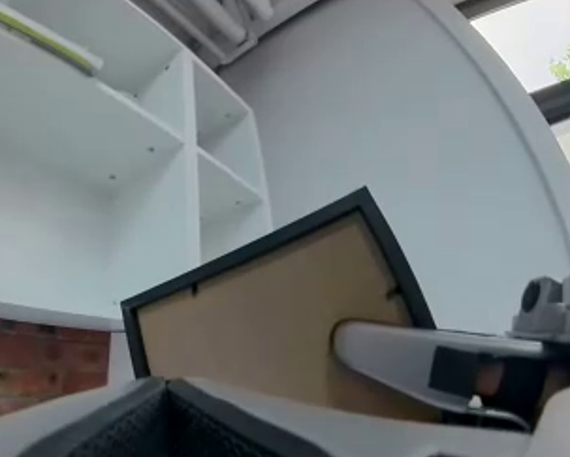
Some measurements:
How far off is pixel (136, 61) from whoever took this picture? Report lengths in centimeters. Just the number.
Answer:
57.2
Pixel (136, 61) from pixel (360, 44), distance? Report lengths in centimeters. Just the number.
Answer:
97.3
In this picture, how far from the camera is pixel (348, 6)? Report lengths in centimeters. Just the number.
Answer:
125.4
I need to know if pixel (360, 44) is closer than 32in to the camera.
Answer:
Nope.
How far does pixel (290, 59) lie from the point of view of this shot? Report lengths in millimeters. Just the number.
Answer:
1315
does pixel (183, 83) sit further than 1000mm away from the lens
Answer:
Nope.
